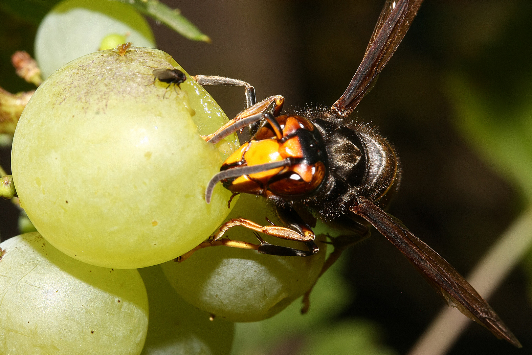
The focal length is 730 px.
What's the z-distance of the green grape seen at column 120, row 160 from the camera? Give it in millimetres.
Roughly 54 mm from the viewpoint.
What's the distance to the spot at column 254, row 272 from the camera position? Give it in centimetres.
I'd estimate 7 cm.
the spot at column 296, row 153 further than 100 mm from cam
Nope.
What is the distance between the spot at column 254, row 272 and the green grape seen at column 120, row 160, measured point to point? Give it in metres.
~0.02 m
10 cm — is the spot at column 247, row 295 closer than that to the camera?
Yep.
